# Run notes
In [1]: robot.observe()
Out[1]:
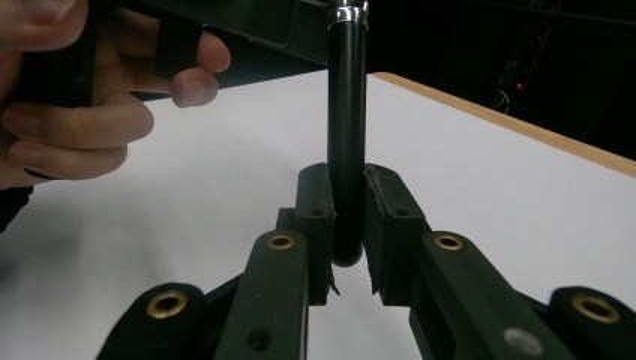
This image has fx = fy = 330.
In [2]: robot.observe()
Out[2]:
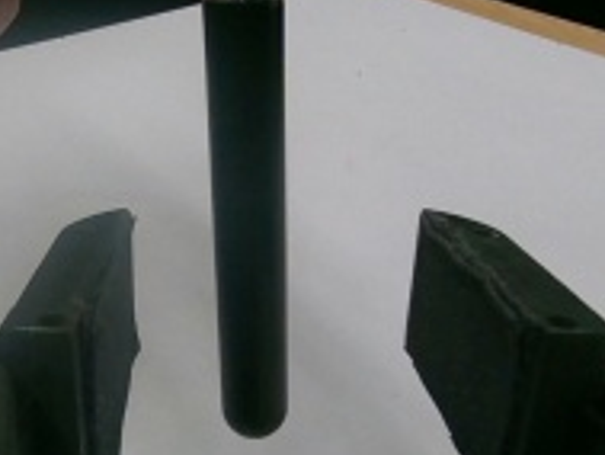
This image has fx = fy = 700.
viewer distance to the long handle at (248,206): 0.10 m.
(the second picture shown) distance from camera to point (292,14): 0.49 m.
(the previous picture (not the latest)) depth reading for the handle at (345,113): 0.08 m.
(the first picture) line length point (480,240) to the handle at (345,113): 0.20 m.
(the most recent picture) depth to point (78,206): 0.28 m.
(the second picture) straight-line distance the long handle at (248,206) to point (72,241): 0.03 m.
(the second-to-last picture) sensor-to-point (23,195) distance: 0.17 m.
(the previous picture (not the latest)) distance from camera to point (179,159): 0.31 m.
